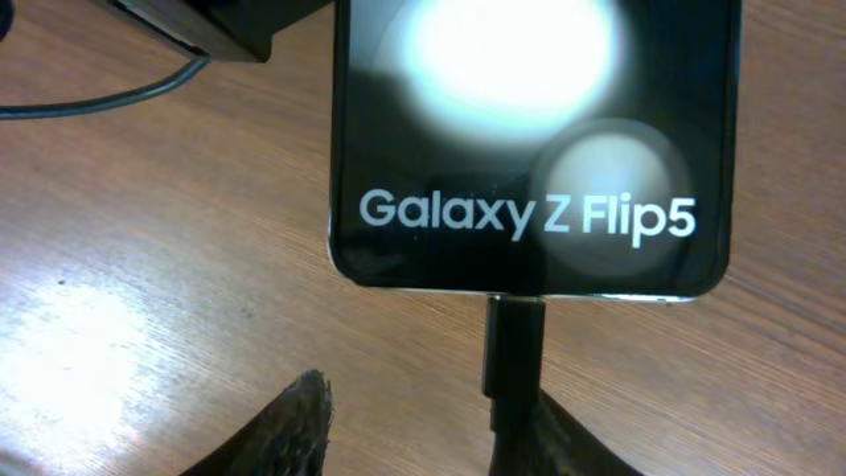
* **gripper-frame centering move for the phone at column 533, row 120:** 0.8 in right, then 2.3 in up
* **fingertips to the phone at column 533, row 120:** 2.4 in
